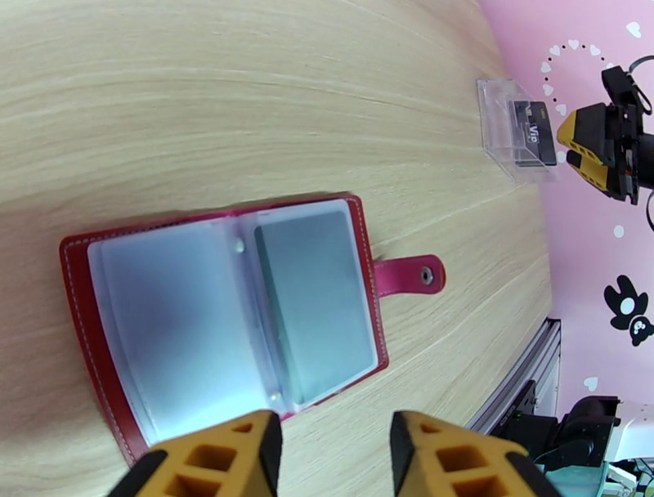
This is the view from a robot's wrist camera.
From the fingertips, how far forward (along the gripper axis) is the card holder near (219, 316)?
approximately 5.0 cm

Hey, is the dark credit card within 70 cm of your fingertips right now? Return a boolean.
true

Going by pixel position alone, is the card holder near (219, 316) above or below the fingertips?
above

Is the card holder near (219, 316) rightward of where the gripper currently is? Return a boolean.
false

